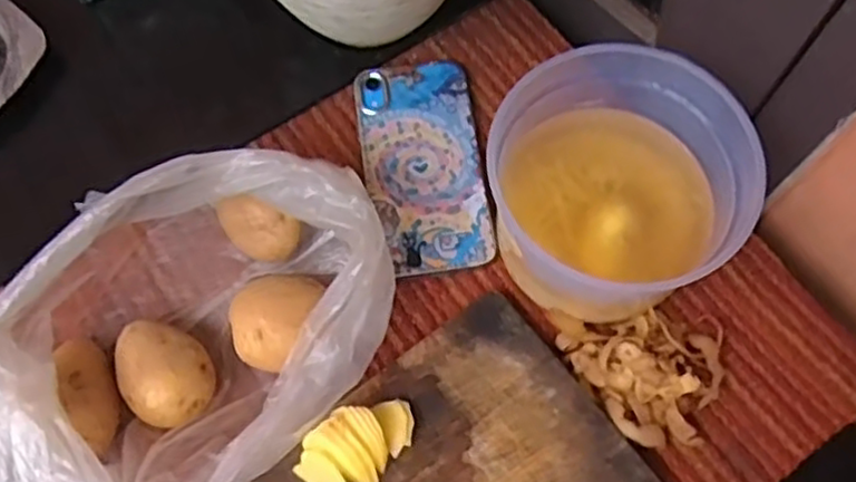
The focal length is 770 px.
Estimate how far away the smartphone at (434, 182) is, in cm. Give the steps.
Edge pixels: (405, 67), (440, 272)
True size across the view ≈ 13.9 cm
Apparent size = √((440 - 405)² + (272 - 67)²) = 208 px
Depth = focal length × true size / apparent size = 770 × 13.9 / 208 = 51.5 cm
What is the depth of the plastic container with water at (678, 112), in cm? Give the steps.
Edge pixels: (487, 175), (767, 175)
True size across the view ≈ 16.4 cm
Apparent size = 767 - 487 = 280 px
Depth = focal length × true size / apparent size = 770 × 16.4 / 280 = 45.1 cm
